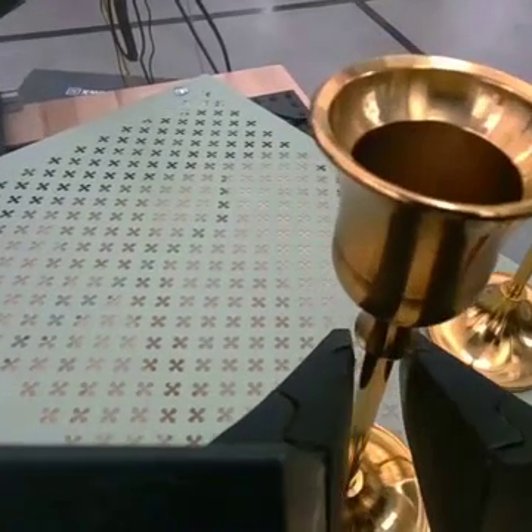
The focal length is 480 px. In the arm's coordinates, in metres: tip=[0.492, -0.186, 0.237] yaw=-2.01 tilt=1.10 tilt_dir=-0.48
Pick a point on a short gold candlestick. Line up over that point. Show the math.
Short gold candlestick: pixel (451, 163)
Going straight down, the gripper lands at: (340, 488)
Gap right in the picture ~ 0.008 m
Gap up in the picture ~ 0.014 m
Picture right, in the arm's axes = (cos(yaw), sin(yaw)) = (cos(-2.01), sin(-2.01)) = (-0.425, -0.905)
Picture up, in the arm's axes = (-sin(yaw), cos(yaw)) = (0.905, -0.425)
Move = gap right * picture right + gap up * picture up = 0.008 * (-0.425, -0.905) + 0.014 * (0.905, -0.425) = (0.009, -0.013) m
Target = tip + move = (0.492, -0.186) + (0.009, -0.013) = (0.501, -0.199) m
Distance to move = sqrt(0.009**2 + (-0.013)**2) = 0.016 m
Lined up already (within 0.02 m)? 0.016 < 0.02, so yes
